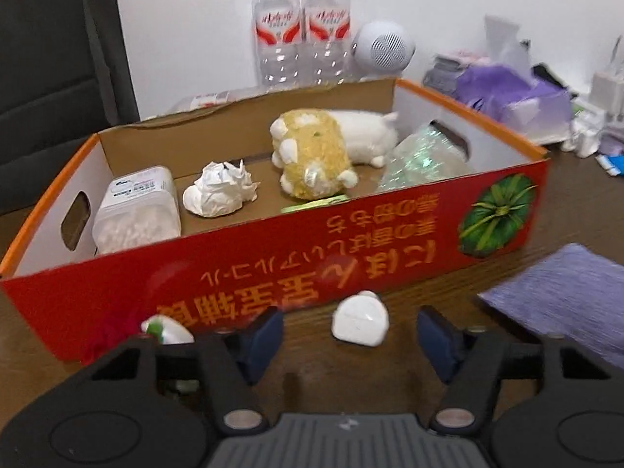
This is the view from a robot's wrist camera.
Gust hitting the purple drawstring pouch on its outward-facing side: would it move right or left in the photo?
left
If a plate must go to the left of both the round white speaker and the purple drawstring pouch in the image, which one must it go beside, the purple drawstring pouch or the round white speaker?
the round white speaker
With focus locked on the round white speaker, does the purple drawstring pouch sit behind the focus or in front of the focus?
in front of the focus
Consider two claims. First: the purple drawstring pouch is farther from the lens than the round white speaker. Second: the round white speaker is farther from the lens than the purple drawstring pouch. Which one is correct, the second claim or the first claim?
the second claim
